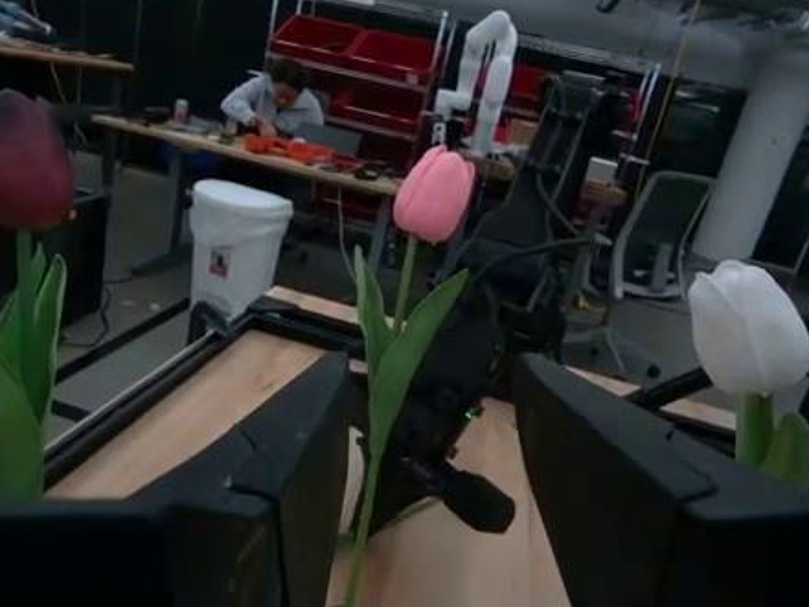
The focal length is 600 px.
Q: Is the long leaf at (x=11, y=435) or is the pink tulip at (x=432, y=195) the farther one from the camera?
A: the pink tulip
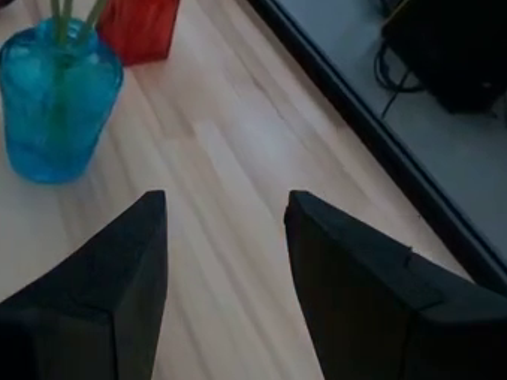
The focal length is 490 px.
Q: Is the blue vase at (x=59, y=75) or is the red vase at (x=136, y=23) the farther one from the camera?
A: the red vase
